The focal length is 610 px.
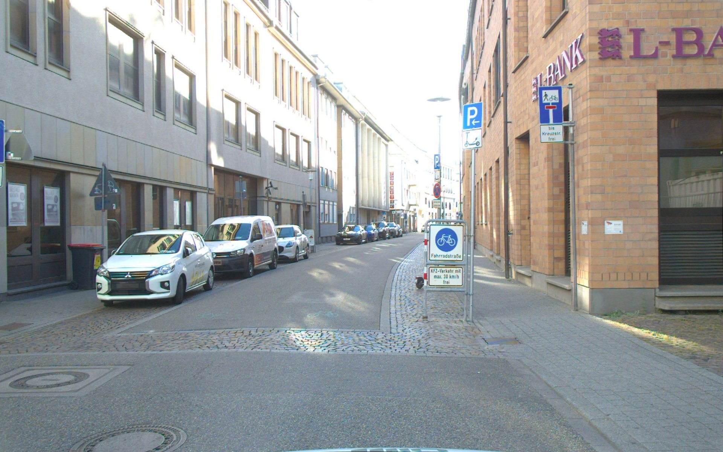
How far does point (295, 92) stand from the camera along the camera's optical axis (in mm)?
39159

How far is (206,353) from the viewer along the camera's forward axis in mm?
7259

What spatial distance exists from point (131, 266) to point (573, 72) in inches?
361

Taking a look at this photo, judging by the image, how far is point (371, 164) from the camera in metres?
68.8

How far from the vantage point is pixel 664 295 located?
10108mm

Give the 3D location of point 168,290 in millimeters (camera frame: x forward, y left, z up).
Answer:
(12182, 3977, -1297)

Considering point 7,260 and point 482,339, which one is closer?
point 482,339

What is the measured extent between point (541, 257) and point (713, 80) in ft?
16.1

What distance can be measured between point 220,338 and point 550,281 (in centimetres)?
705

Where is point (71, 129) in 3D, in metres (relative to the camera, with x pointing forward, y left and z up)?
(14.78, 7.19, 2.15)

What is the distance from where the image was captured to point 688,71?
33.1 ft

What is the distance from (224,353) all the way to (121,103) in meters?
12.4

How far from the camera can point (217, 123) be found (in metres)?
26.0

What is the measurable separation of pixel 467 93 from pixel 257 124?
60.9ft

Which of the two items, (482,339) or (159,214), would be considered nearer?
(482,339)

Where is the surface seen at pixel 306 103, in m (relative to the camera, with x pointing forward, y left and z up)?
(42.02, 4.22, 7.80)

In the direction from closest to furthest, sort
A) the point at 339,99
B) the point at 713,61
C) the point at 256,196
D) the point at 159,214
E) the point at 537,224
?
the point at 713,61, the point at 537,224, the point at 159,214, the point at 256,196, the point at 339,99

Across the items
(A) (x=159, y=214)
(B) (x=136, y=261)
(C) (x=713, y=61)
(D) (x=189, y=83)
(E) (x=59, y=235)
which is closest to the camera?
(C) (x=713, y=61)

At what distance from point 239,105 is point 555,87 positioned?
777 inches

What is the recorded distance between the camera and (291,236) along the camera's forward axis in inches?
990

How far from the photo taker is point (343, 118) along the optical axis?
2152 inches

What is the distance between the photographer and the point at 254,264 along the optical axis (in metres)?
18.5

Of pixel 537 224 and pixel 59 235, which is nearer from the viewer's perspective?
pixel 537 224
